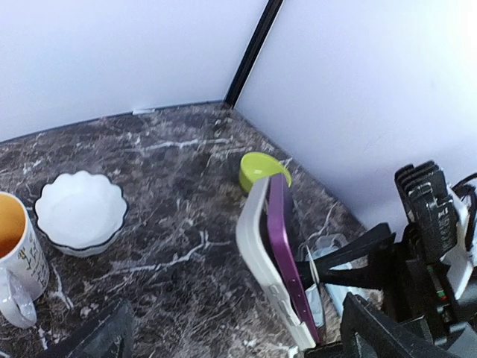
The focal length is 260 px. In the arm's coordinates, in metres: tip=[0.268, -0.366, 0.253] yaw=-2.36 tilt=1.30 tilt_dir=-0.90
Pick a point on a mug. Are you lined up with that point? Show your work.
Mug: at (24, 265)
Where the gripper would land if it went straight down: below the image
Error right in the image ≈ -0.165 m
Error up in the image ≈ 0.051 m
Image right, in the arm's axes = (cos(yaw), sin(yaw)) = (cos(-2.36), sin(-2.36)) = (-0.710, -0.704)
Image up, in the arm's axes = (-sin(yaw), cos(yaw)) = (0.704, -0.710)
Move = error right · image right + error up · image up = -0.165 · (-0.710, -0.704) + 0.051 · (0.704, -0.710) = (0.153, 0.080) m
New position = tip + move = (0.268, -0.366) + (0.153, 0.080) = (0.421, -0.286) m
Distance to move = √(0.153² + 0.080²) = 0.173 m
Lined up (within 0.02 m)? 0.173 ≥ 0.02, so no
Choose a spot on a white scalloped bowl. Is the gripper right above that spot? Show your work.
White scalloped bowl: at (82, 208)
Where the gripper would land if it went straight down: below the image
Error right in the image ≈ -0.160 m
Error up in the image ≈ 0.198 m
Image right, in the arm's axes = (cos(yaw), sin(yaw)) = (cos(-2.36), sin(-2.36)) = (-0.710, -0.704)
Image up, in the arm's axes = (-sin(yaw), cos(yaw)) = (0.704, -0.710)
Move = error right · image right + error up · image up = -0.160 · (-0.710, -0.704) + 0.198 · (0.704, -0.710) = (0.253, -0.028) m
New position = tip + move = (0.268, -0.366) + (0.253, -0.028) = (0.521, -0.394) m
Distance to move = √(0.253² + (-0.028)²) = 0.255 m
Lined up (within 0.02 m)? 0.255 ≥ 0.02, so no
